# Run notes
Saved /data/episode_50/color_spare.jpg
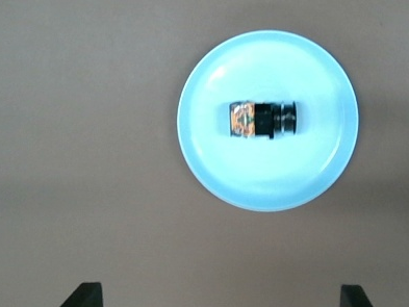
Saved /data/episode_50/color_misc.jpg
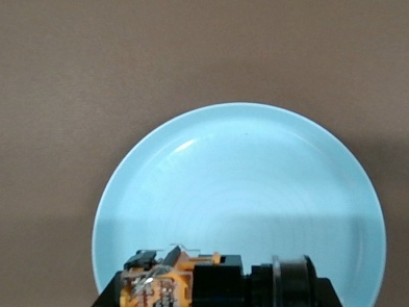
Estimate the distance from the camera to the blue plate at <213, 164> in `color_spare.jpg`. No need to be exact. 440 millimeters
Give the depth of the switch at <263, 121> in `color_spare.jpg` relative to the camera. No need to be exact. 400 millimeters
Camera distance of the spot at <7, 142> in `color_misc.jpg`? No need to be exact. 281 millimeters
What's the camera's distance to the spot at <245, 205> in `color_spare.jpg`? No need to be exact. 436 millimeters
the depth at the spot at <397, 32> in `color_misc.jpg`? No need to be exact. 260 millimeters
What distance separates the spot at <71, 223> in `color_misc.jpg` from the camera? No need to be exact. 281 millimeters
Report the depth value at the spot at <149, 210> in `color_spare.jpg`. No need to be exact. 465 millimeters
